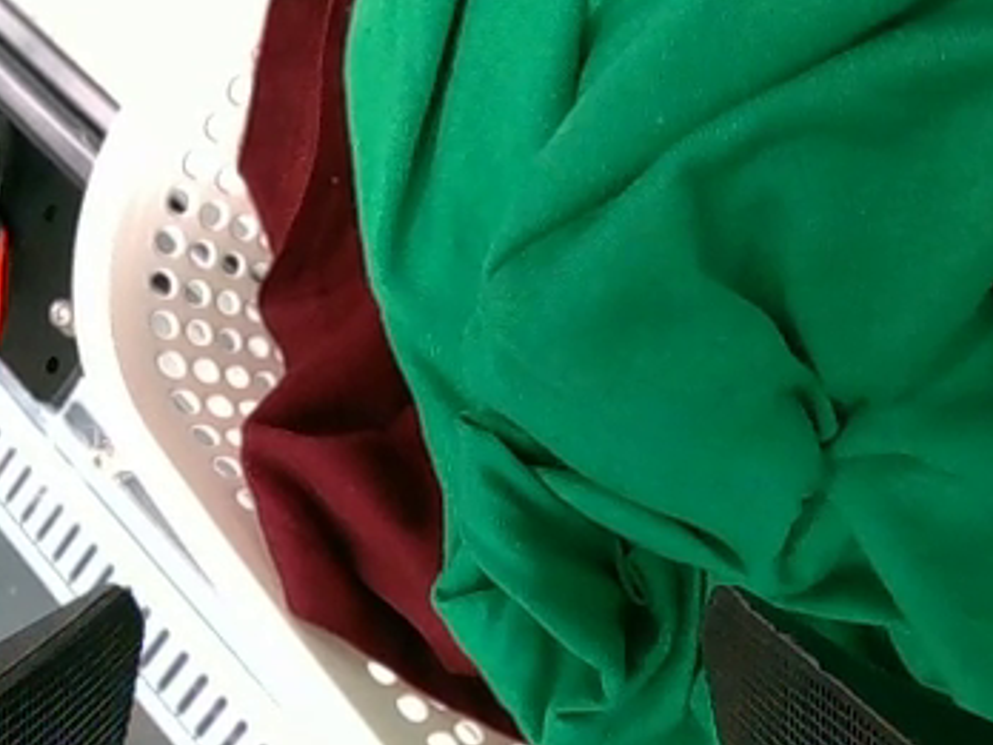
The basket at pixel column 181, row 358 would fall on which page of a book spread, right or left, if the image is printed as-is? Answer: left
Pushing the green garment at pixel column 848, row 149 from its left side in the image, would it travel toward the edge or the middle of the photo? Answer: the edge
